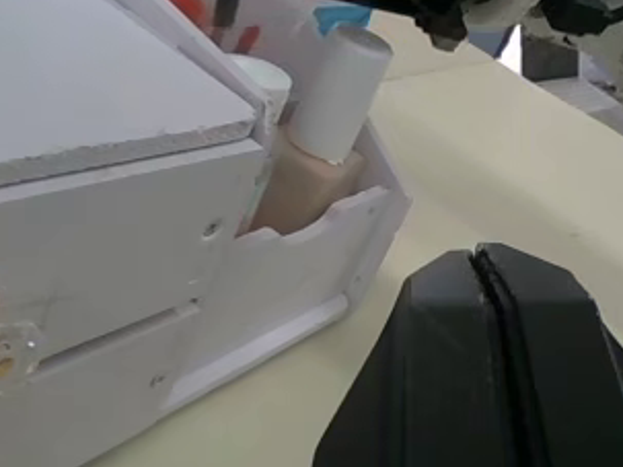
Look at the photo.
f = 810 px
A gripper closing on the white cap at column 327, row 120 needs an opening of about 2.1 cm.
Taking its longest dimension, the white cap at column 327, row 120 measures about 4.8 cm.
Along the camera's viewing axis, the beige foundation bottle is 29.1 cm out.
